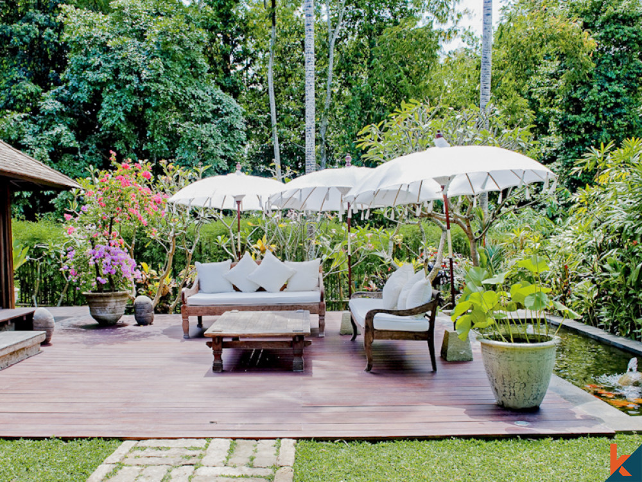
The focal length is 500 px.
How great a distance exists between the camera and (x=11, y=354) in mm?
5383

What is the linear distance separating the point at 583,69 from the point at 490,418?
52.8 ft

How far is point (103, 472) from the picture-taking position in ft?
9.43

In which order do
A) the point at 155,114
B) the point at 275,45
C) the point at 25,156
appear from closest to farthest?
the point at 25,156
the point at 155,114
the point at 275,45

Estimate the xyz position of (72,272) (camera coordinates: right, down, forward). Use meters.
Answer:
(-3.88, 0.50, 7.82)

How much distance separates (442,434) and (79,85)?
14520 mm

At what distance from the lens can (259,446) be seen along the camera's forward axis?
3252 millimetres

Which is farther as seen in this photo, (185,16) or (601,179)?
(185,16)

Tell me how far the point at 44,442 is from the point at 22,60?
16.6 m

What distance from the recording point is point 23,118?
14.6m

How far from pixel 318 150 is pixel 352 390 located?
15.7m

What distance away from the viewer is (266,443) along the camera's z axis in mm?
3314

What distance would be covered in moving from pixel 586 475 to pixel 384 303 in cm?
305

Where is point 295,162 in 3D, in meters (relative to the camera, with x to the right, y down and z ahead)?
(-1.07, -3.32, 21.11)

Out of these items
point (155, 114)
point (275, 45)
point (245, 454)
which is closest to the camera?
point (245, 454)

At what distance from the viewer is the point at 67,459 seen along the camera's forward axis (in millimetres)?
3084

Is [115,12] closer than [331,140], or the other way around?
[115,12]

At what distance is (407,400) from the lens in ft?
13.6

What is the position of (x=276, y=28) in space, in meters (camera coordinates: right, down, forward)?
(-1.62, -7.71, 18.20)

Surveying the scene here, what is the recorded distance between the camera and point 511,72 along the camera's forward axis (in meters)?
16.3

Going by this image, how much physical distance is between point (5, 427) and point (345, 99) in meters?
16.5

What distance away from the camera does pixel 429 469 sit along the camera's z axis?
2.92 metres
